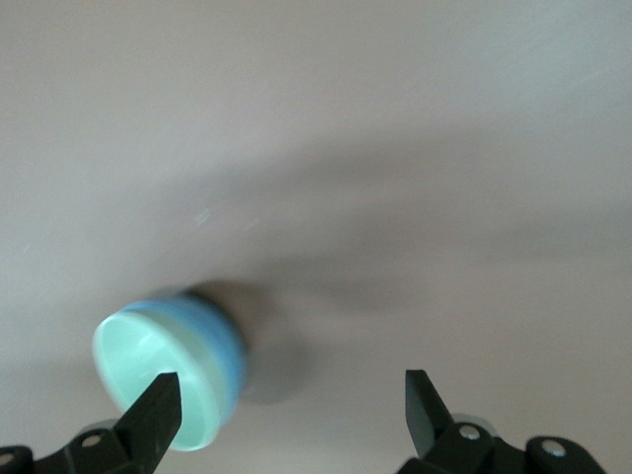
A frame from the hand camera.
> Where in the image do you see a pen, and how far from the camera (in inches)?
No pen in view, so I can't say.
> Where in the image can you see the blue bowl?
(x=226, y=346)
